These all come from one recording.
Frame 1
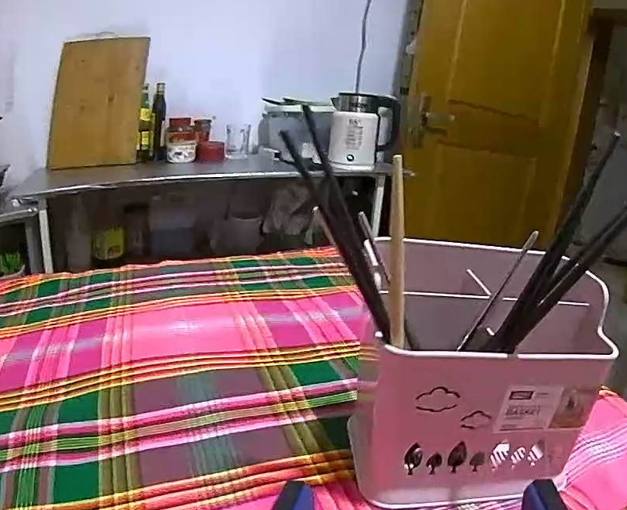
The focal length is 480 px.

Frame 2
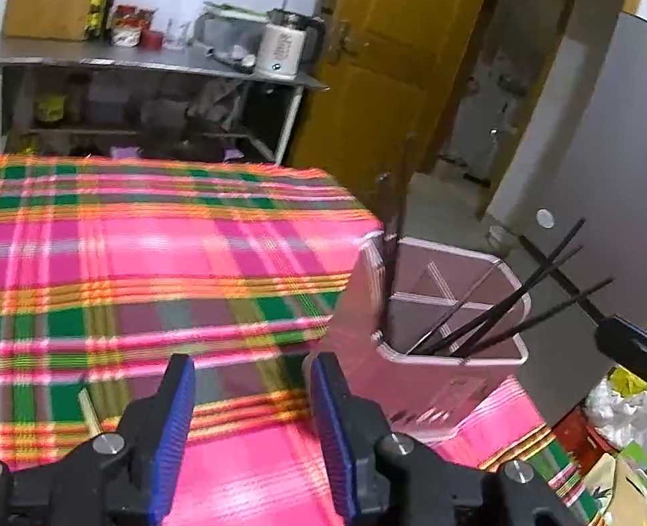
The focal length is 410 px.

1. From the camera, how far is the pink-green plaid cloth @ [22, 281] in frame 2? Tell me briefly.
303 millimeters from the camera.
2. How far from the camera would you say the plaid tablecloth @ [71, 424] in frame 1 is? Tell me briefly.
Estimated at 314 millimeters.
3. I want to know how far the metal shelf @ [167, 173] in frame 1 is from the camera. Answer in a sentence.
It's roughly 1300 millimeters from the lens.
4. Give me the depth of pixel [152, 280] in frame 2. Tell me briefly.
Somewhere near 366 millimeters.
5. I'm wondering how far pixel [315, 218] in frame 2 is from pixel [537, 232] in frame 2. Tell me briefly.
Around 820 millimeters, point to point.
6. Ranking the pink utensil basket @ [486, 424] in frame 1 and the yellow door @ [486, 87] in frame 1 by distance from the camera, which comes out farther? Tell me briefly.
Probably the yellow door.
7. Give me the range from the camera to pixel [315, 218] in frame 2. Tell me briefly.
Looks like 597 millimeters.
